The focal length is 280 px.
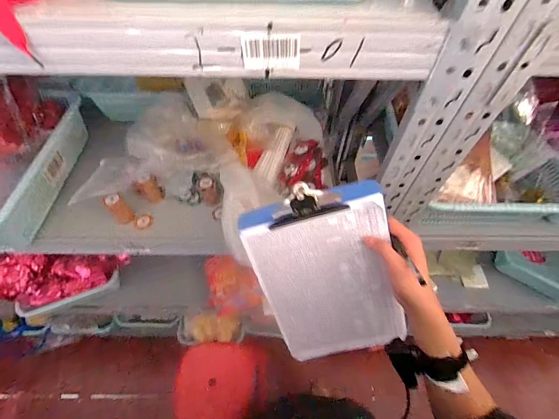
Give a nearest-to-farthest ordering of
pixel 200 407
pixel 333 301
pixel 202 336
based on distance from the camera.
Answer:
pixel 333 301, pixel 200 407, pixel 202 336

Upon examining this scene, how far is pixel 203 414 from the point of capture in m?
0.936

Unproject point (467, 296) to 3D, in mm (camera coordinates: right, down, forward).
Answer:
(828, 382, 1245)

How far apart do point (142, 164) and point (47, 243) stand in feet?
0.880

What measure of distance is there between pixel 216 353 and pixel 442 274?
92.3cm

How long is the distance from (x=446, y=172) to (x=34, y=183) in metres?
0.757

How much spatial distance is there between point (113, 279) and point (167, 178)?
0.608 meters

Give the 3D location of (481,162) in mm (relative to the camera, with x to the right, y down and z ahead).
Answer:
(398, -93, 559)

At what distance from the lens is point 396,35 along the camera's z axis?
0.259 m

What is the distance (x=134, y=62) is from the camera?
285 mm

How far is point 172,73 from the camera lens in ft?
0.949

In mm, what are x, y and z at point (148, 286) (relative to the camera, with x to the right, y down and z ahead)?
(-638, 375, 1375)

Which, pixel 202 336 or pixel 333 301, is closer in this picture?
pixel 333 301

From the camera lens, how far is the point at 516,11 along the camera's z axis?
9.55 inches

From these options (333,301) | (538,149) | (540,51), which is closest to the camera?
(540,51)

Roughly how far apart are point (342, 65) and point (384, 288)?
0.337m

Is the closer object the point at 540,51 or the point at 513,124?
the point at 540,51

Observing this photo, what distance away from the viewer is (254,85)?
2.258ft

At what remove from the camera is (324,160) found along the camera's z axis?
68.1 centimetres

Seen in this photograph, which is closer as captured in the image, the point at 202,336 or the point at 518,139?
the point at 518,139

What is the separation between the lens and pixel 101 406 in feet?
4.458

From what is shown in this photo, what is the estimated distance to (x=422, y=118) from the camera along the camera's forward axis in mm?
334

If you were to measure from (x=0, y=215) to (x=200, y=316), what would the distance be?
0.878 meters
